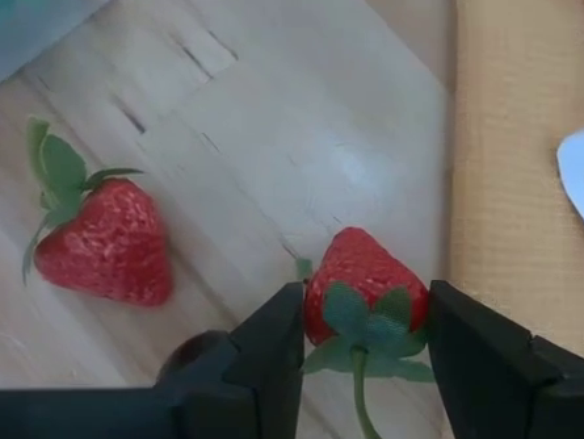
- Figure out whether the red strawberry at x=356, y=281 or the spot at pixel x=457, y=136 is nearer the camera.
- The red strawberry at x=356, y=281 is closest.
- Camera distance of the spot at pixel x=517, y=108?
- About 123 mm from the camera.
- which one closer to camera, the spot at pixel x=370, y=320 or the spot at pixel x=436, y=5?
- The spot at pixel x=370, y=320 is nearer the lens.
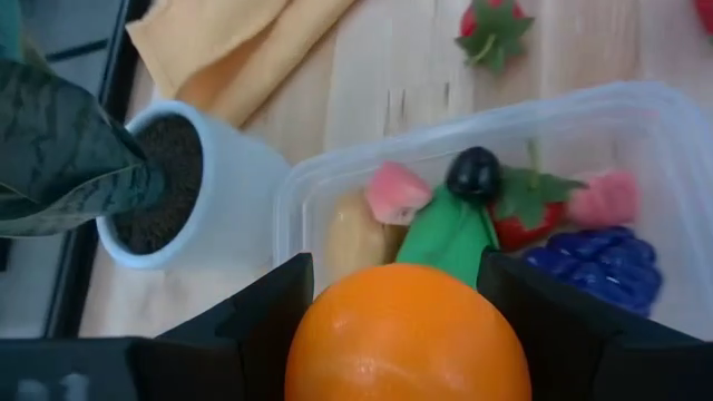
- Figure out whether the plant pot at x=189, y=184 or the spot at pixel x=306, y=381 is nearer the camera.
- The spot at pixel x=306, y=381 is closest.
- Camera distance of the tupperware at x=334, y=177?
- About 181 mm from the camera.
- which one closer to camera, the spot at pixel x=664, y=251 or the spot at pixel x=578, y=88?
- The spot at pixel x=664, y=251 is nearer the lens.
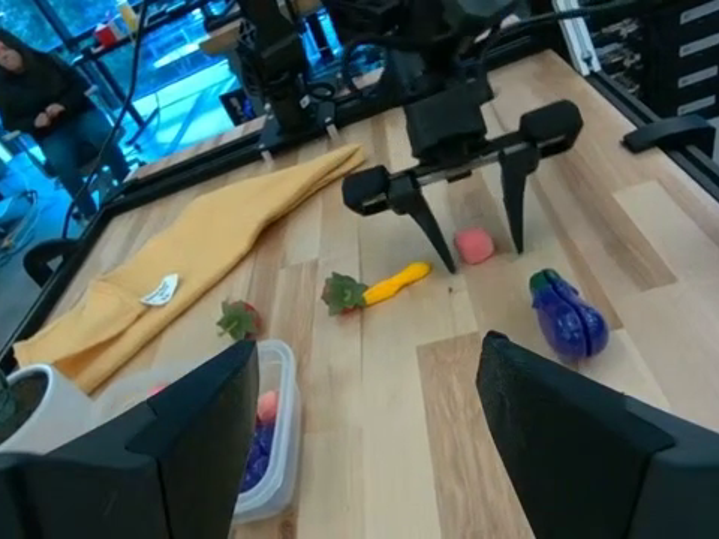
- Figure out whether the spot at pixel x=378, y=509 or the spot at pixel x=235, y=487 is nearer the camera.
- The spot at pixel x=235, y=487 is closest.
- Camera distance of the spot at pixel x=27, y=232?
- About 3390 mm from the camera.
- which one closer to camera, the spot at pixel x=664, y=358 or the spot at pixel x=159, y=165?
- The spot at pixel x=664, y=358 is nearer the lens.
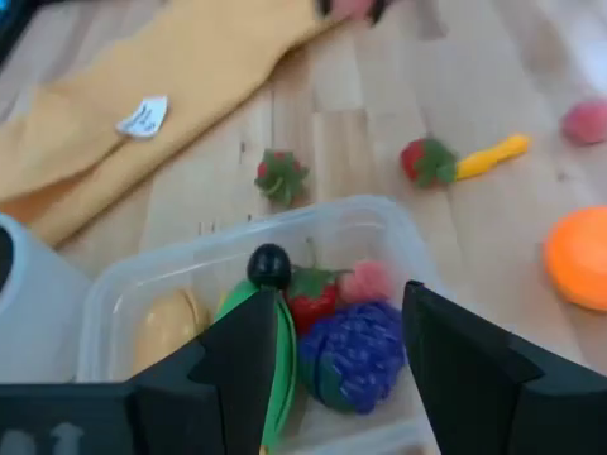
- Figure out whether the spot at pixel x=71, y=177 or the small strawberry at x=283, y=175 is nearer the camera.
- The small strawberry at x=283, y=175 is closest.
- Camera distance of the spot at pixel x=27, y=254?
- About 207 mm from the camera.
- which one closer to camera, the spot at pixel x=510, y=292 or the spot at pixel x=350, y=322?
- The spot at pixel x=350, y=322 is nearer the lens.
